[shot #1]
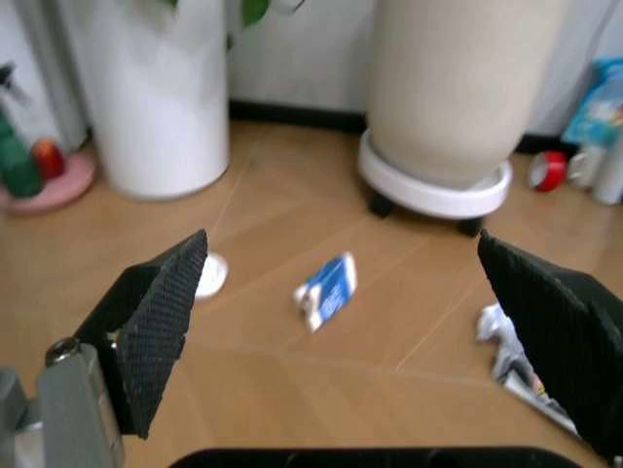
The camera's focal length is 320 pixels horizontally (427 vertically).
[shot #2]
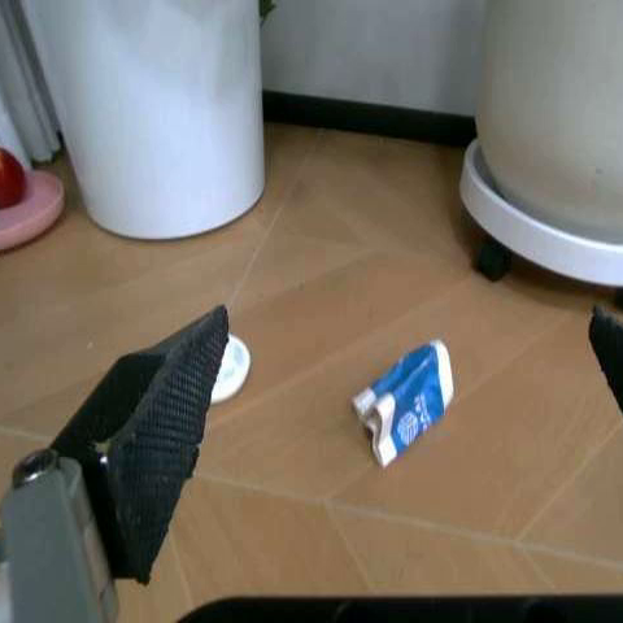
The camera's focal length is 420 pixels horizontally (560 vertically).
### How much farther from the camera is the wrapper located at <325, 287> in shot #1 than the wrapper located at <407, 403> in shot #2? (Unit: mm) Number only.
96

